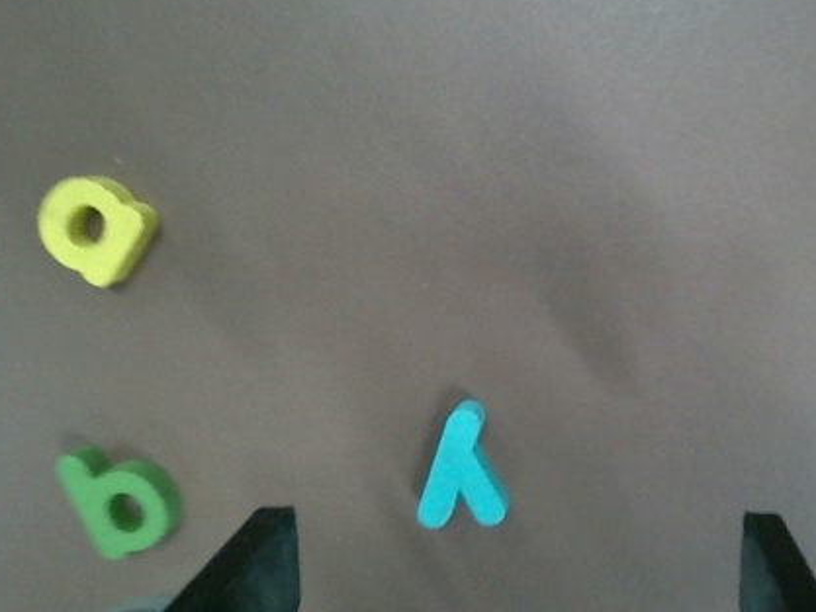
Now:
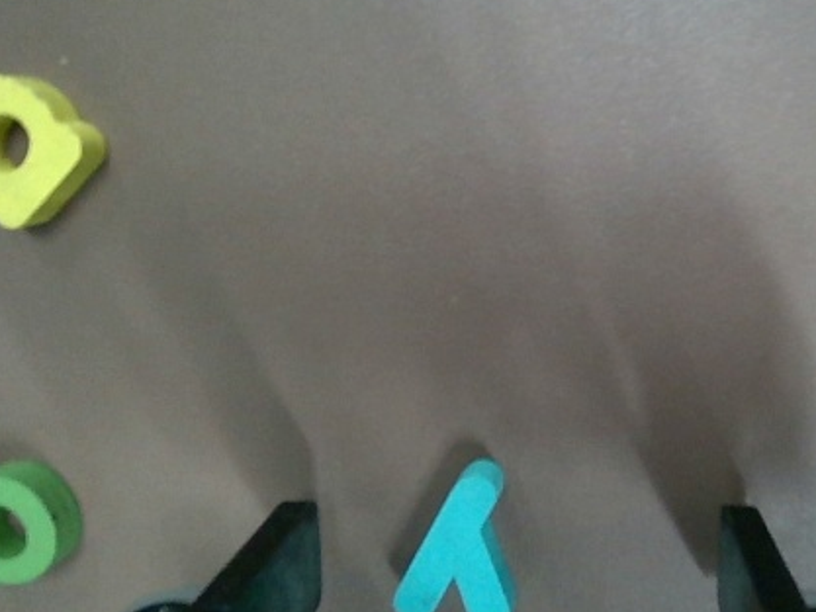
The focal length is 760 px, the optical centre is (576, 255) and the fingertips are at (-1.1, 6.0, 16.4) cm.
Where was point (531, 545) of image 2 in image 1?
[515, 456]
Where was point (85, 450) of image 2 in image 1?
[176, 445]
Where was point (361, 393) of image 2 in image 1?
[372, 366]
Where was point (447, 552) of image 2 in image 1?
[450, 471]
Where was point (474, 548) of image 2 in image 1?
[470, 465]
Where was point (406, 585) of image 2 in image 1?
[425, 501]
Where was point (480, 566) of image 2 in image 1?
[477, 478]
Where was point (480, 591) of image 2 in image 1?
[480, 497]
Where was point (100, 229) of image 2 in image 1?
[162, 278]
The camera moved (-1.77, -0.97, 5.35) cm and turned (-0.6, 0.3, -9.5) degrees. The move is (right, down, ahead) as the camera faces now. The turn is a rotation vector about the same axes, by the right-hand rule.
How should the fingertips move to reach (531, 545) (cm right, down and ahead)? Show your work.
Match in image 1: (515, 456)
Lens distortion: small
Corrected for the turn = (515, 456) rotated by (0.6, -0.3, 9.5) degrees = (480, 435)
Shift in y = 435 - 545 = -110 px
Pixels from centre = 435 - 255 = 180 px
Depth = (focal length * move down - pixels from centre * move ahead) / shift = (760 * (-0.97) - 180 * 5.35) / (-110) = (-737.2 - 963) / (-110) = -1700.2 / (-110) = 15.5 cm
Right of the camera = (x - centre x) * depth / focal length = (531 - 576) * 15.5 / 760 = -0.9 cm
Down from the camera = (y - centre y) * depth / focal length = (545 - 255) * 15.5 / 760 = 5.9 cm
Offset = (right, down, depth) - fingertips = (-0.9, 5.9, 15.5) - (-1.1, 6.0, 16.4) = (0.2, -0.1, -0.9) cm
Is that point where the fingertips would close? yes
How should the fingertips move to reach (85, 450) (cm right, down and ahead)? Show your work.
Match in image 1: (176, 445)
Lens distortion: small
Corrected for the turn = (176, 445) rotated by (0.6, -0.3, 9.5) degrees = (146, 368)
Shift in y = 368 - 450 = -82 px
Pixels from centre = 368 - 255 = 113 px
Depth = (focal length * move down - pixels from centre * move ahead) / shift = (760 * (-0.97) - 113 * 5.35) / (-82) = (-737.2 - 604.55) / (-82) = -1341.75 / (-82) = 16.4 cm
Right of the camera ≈ -10.8 cm
Down from the camera ≈ 4.2 cm
Offset = (right, down, depth) - fingertips = (-10.8, 4.2, 16.4) - (-1.1, 6.0, 16.4) = (-9.7, -1.8, 0.0) cm
Is that point where the fingertips would close? no
